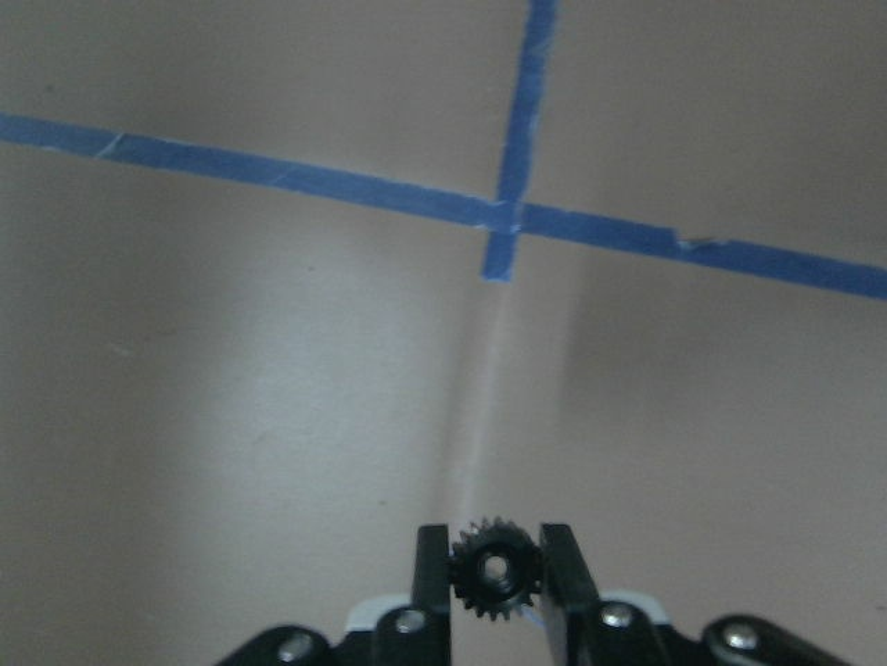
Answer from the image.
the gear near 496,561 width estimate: 1.9 centimeters
